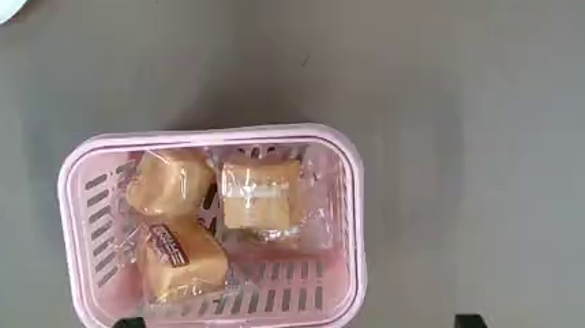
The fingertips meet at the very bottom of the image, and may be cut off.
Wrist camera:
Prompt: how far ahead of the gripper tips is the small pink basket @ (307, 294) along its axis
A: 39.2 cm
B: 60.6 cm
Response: A

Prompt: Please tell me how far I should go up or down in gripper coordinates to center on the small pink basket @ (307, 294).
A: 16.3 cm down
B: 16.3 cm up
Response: A

